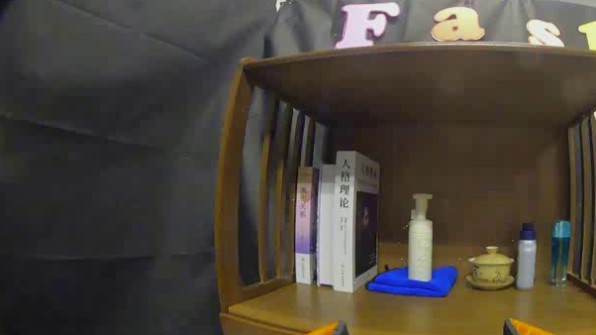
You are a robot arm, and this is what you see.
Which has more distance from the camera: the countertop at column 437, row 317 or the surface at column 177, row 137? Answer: The surface at column 177, row 137
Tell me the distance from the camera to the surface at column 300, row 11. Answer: 54.7 inches
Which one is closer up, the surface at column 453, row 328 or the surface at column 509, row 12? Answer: The surface at column 453, row 328
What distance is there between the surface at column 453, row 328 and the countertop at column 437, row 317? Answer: 1.8 inches
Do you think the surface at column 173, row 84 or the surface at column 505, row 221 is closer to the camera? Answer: The surface at column 505, row 221
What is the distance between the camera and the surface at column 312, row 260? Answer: 22.8 inches
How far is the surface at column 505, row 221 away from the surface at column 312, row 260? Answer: 16.2 inches
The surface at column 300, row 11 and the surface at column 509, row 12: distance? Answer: 37.3 inches
